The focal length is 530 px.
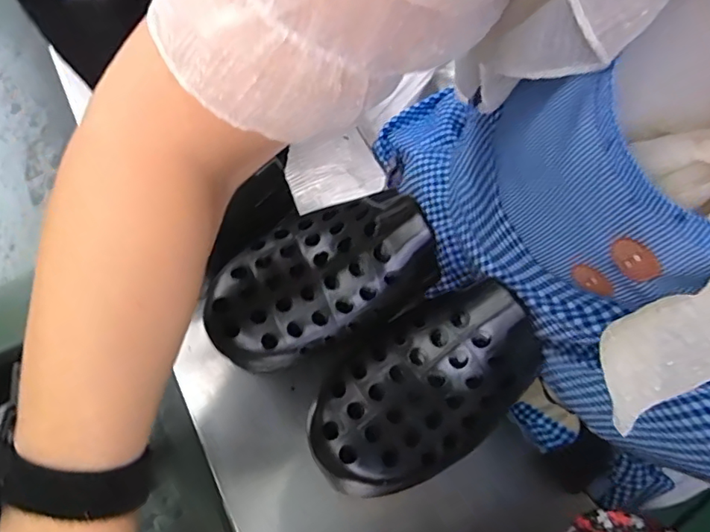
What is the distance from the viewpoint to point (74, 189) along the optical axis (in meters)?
0.188

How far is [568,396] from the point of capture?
321 millimetres

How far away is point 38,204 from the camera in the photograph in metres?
0.467

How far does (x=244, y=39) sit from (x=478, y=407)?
8.37 inches

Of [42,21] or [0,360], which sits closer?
[0,360]

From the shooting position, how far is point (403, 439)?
26.9 cm

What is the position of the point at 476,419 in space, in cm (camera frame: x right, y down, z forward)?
(6.2, 8.0, 28.4)

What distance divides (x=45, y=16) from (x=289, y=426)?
0.375 meters

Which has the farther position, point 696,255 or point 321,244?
point 321,244

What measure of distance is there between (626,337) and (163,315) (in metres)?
0.165

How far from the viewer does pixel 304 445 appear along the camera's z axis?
366 mm

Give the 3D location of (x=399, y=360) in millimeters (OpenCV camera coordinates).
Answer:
(22, 49, 277)

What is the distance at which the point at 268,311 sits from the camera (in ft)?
0.883

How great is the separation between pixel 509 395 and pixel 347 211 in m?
0.131

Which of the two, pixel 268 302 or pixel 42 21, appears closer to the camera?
pixel 268 302

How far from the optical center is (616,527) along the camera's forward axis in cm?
26.7

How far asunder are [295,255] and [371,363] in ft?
0.229

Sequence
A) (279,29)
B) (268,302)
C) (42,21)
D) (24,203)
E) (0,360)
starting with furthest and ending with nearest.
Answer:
(24,203)
(42,21)
(0,360)
(268,302)
(279,29)

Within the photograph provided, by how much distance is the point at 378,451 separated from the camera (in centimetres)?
26.6

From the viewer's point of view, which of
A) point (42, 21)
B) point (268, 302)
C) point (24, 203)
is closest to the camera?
point (268, 302)

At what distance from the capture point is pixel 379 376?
27.6cm

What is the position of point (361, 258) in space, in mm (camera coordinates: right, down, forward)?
(3, -3, 269)

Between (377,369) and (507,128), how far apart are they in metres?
0.132
